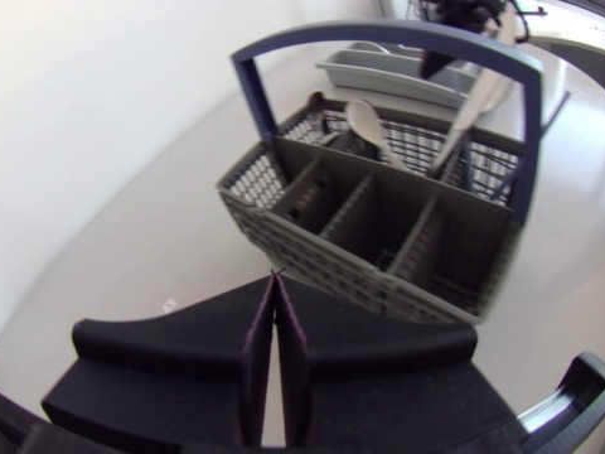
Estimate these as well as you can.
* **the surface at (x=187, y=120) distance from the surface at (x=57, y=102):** 0.329 meters.
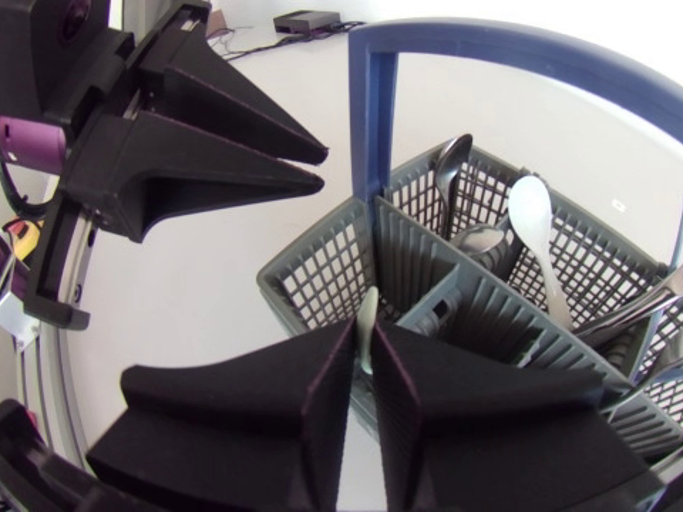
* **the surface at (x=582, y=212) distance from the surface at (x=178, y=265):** 0.357 meters.
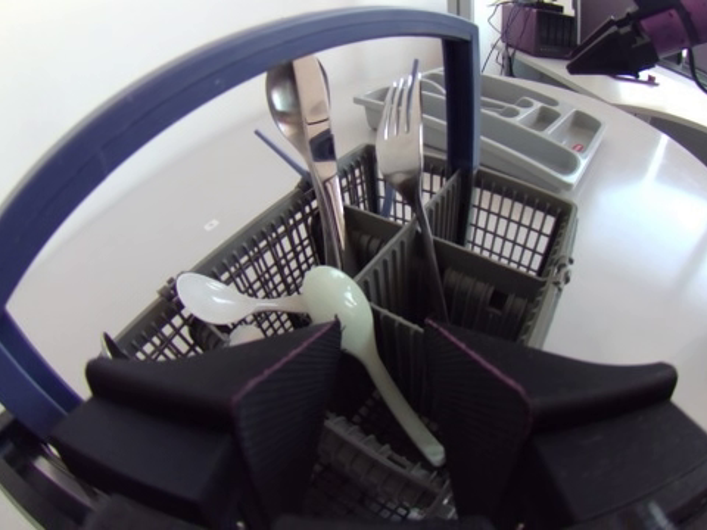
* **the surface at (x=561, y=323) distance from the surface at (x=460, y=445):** 0.214 meters.
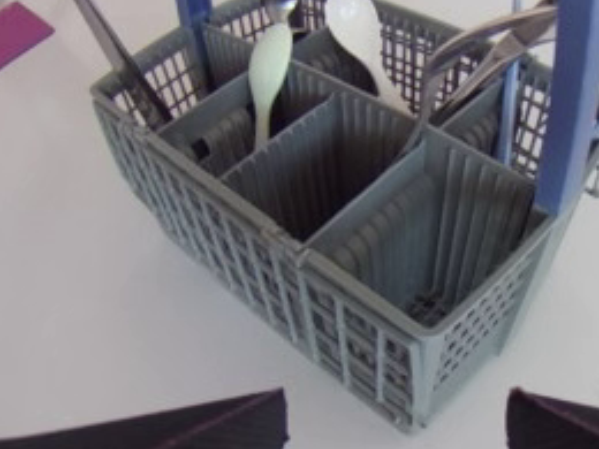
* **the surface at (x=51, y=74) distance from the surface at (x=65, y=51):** 0.047 meters.
